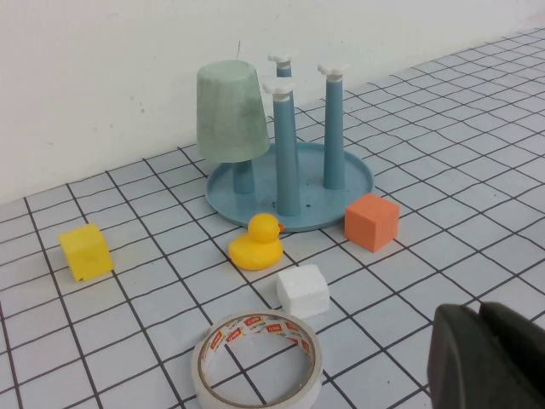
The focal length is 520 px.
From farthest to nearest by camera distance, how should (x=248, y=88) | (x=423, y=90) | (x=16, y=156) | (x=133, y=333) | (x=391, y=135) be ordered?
1. (x=423, y=90)
2. (x=391, y=135)
3. (x=16, y=156)
4. (x=248, y=88)
5. (x=133, y=333)

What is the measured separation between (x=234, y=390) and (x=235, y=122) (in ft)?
0.89

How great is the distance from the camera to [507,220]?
528 millimetres

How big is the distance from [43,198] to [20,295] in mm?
181

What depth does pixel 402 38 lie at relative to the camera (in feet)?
2.97

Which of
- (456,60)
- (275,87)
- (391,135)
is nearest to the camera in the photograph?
(275,87)

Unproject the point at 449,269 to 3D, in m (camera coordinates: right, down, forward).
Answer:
(0.158, 0.055, 0.469)

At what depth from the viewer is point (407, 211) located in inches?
21.72

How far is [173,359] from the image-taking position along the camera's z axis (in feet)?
1.32

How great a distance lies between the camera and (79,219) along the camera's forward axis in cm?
58.5

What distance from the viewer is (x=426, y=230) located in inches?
20.49

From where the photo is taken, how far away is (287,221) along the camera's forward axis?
0.55 metres

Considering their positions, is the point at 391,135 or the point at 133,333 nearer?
the point at 133,333

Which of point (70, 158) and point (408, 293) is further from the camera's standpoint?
point (70, 158)

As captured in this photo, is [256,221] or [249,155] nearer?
[256,221]

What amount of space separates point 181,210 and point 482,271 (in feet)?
1.05

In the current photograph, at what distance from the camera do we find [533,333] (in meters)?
0.10

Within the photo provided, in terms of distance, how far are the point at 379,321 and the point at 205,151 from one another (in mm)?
262

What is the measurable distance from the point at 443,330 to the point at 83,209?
557 mm

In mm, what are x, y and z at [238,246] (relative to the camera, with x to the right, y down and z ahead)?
(-34, 35, 484)

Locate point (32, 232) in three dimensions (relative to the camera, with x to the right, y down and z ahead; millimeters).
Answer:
(-262, 25, 568)

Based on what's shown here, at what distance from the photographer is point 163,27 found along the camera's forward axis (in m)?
0.65

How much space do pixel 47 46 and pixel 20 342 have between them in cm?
33.6
